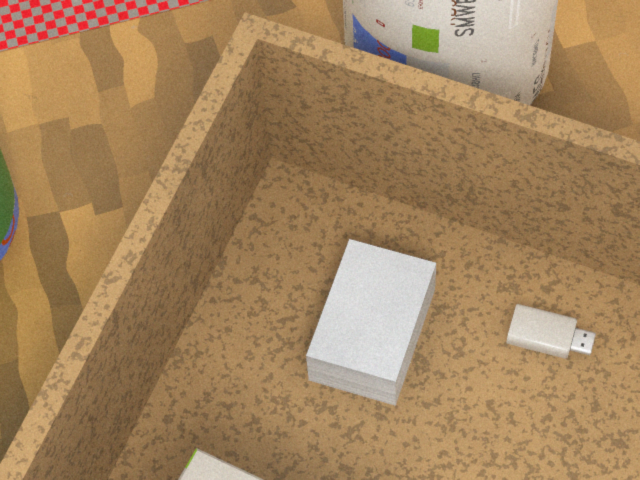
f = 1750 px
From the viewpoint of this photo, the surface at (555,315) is 23 in away.
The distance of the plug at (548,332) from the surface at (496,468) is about 2 in.
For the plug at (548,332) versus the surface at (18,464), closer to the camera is the surface at (18,464).
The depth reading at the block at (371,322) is 22 in.
